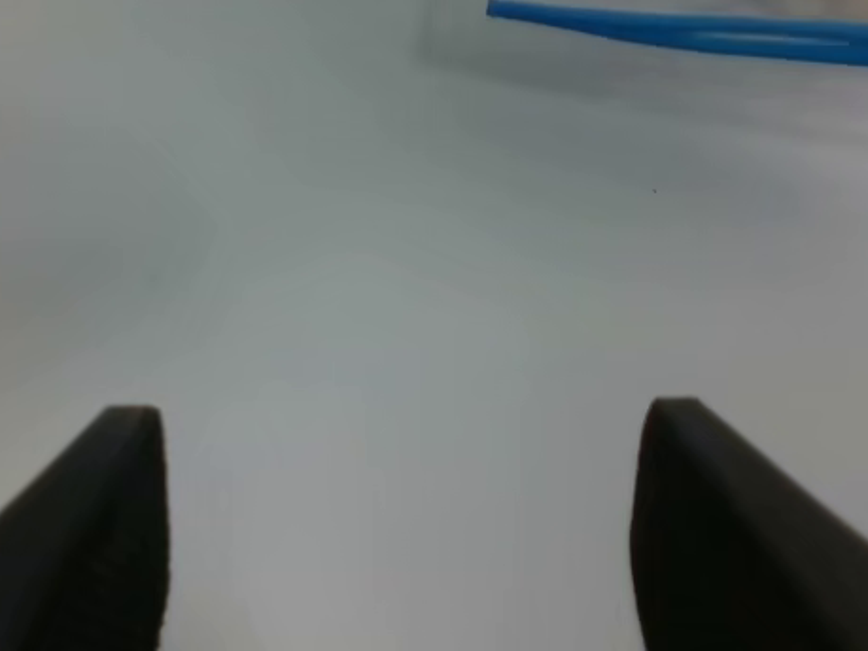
Is the blue strip on the gripper's right or left side? Tell me briefly.
=> Should be right.
find the forward offset of the blue strip from the fingertips along the gripper's axis
Round it. Tell me briefly.
=> Approximately 14 inches.
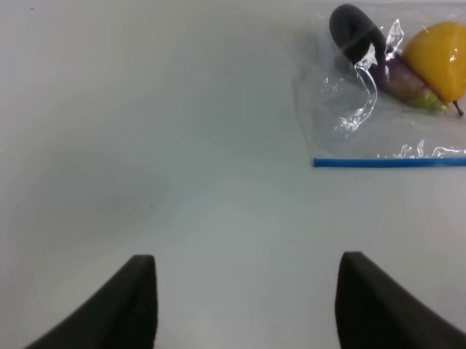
Is the blue strip on the gripper's right or left side? Tell me briefly.
=> Should be right.
find the forward offset of the blue strip from the fingertips along the gripper's axis
Round it. Tell me briefly.
=> Approximately 12 inches.
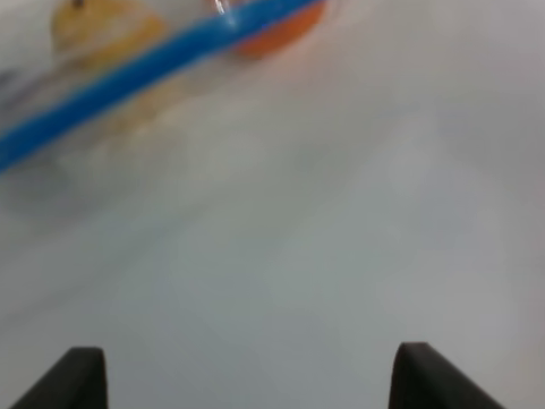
find the forward offset of the blue strip from the fingertips along the gripper's axis
Round it. Tell me briefly.
=> Approximately 6 inches.
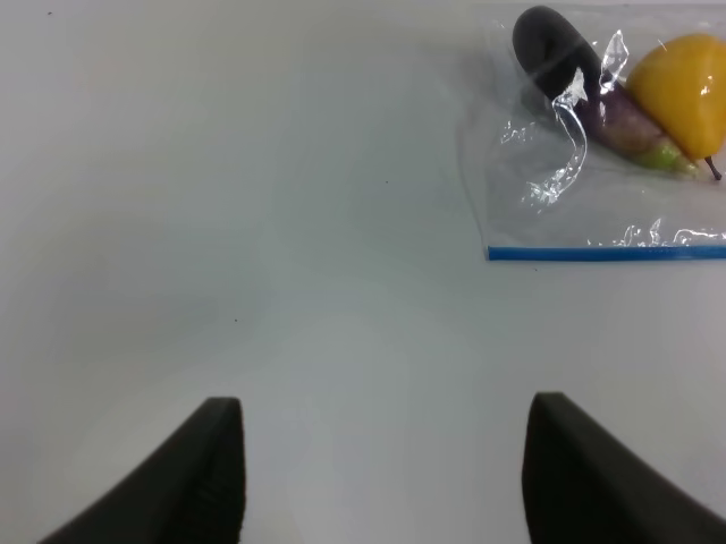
find the forward offset of the bag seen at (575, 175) from the fingertips along the gripper's axis
Round it. Tell me briefly.
=> Approximately 14 inches.
